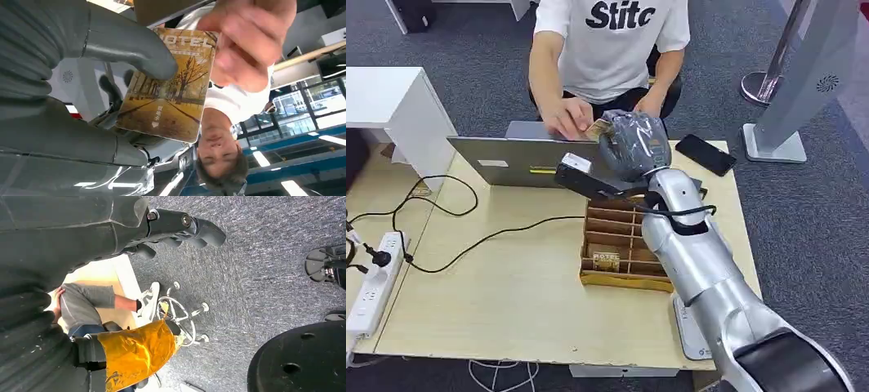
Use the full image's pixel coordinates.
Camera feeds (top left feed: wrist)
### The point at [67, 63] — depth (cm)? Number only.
130.5

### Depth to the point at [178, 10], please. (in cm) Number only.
17.3

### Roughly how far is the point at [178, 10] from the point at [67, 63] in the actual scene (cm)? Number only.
139.4

